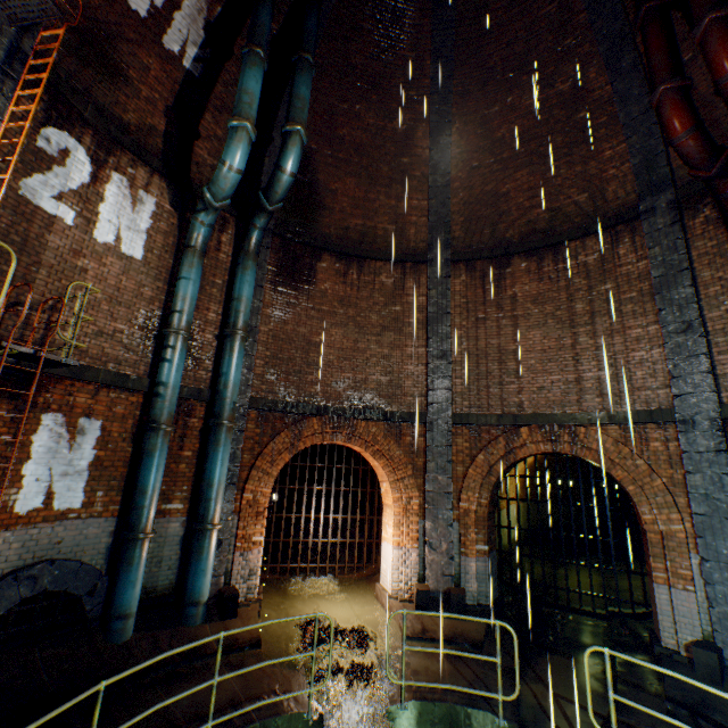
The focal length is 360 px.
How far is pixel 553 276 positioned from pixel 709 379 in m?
4.23

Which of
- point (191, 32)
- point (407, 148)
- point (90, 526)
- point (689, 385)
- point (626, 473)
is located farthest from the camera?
point (407, 148)

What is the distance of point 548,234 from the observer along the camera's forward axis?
34.0 feet

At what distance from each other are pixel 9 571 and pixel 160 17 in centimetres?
1125

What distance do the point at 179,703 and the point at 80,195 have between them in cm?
870

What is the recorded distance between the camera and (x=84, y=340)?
22.4 ft

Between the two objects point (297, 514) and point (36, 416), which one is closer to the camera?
point (36, 416)

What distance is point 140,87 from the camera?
8047mm

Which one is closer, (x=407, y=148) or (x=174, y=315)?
(x=174, y=315)

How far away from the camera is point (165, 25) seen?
8219 mm

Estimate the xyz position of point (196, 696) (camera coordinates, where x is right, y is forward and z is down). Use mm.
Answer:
(-2485, 5391, 4927)

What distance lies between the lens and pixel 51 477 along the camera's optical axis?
6.22m

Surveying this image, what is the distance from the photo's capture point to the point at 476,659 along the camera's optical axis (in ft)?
22.7

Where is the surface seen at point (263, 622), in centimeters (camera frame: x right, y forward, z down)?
(-143, 516, 367)

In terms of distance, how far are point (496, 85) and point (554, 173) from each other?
10.5ft

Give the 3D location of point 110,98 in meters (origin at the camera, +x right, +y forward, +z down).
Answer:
(-5.22, 7.51, -5.48)

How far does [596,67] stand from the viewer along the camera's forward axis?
31.1ft

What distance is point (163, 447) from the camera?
7.22 m

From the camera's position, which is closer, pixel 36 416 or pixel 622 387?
pixel 36 416

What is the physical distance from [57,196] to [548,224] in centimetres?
1152

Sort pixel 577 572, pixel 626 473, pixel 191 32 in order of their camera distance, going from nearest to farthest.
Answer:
pixel 626 473, pixel 191 32, pixel 577 572

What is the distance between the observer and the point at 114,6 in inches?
289

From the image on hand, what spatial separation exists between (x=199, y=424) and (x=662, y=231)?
1148 cm
